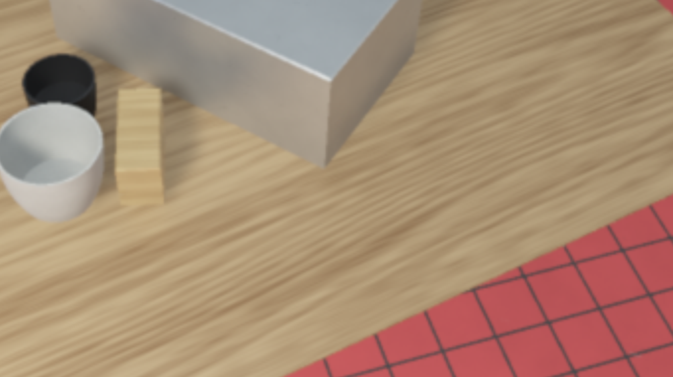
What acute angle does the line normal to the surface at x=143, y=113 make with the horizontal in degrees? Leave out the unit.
90
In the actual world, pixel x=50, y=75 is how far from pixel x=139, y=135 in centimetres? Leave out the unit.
7.5
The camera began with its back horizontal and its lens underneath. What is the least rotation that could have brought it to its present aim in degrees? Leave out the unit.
38
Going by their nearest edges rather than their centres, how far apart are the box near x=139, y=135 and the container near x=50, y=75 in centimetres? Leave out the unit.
1.4
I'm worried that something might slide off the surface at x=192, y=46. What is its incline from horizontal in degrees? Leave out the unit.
90
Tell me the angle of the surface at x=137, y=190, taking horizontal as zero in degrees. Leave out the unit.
90
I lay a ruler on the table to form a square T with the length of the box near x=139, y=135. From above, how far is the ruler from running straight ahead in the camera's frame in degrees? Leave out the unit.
84
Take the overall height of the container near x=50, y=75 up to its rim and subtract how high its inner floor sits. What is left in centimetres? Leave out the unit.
1.8
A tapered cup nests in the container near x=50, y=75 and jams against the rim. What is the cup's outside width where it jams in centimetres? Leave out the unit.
3.4
